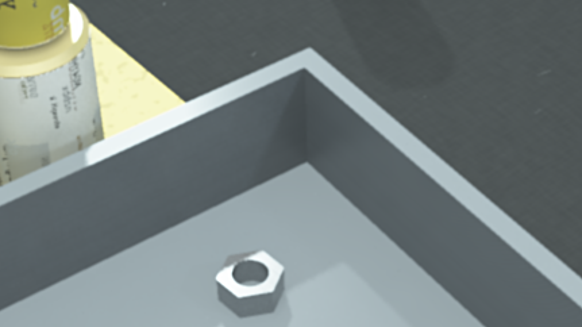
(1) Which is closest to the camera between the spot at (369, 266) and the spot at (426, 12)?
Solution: the spot at (369, 266)
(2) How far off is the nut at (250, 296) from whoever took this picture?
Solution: approx. 87.3 centimetres
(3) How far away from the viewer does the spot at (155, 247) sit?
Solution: approx. 92.4 centimetres
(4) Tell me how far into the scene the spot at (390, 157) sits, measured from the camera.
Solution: approx. 88.5 centimetres
